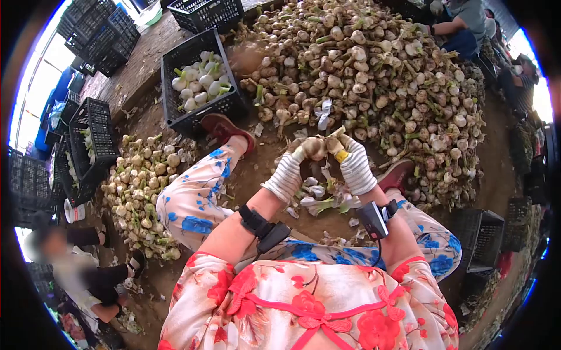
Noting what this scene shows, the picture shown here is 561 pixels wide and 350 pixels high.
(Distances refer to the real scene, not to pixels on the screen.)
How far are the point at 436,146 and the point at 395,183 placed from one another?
22.2cm

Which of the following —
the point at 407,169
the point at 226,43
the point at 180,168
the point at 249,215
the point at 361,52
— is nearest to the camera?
the point at 249,215

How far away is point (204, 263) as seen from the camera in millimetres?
243

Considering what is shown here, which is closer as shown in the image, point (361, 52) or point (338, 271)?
point (338, 271)

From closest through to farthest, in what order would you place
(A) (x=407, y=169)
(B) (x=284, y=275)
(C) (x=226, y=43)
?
1. (B) (x=284, y=275)
2. (A) (x=407, y=169)
3. (C) (x=226, y=43)

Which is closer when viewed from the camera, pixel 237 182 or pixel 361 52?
pixel 361 52

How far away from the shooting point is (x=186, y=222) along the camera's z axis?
13.07 inches

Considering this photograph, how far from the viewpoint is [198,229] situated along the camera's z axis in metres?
0.34

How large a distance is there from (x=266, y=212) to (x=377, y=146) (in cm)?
59.3

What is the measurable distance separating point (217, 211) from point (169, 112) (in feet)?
1.48

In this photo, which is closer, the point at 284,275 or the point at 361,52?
the point at 284,275

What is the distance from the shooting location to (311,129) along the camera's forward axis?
0.71m

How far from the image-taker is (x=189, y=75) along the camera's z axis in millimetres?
636

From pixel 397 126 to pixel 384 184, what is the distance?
0.819 feet

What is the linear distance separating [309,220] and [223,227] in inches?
17.18

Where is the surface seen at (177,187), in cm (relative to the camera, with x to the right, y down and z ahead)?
(-24.5, 4.4, 36.2)

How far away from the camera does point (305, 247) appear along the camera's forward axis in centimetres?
34.7

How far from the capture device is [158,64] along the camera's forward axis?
2.380 feet

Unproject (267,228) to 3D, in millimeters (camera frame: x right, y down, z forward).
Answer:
(-30, 112, 318)

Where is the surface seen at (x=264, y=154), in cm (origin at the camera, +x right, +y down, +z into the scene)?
(-7.4, -5.6, 72.3)

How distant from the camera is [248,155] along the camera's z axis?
0.70 meters

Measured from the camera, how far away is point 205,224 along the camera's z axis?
1.138ft

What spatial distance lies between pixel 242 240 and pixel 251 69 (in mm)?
768
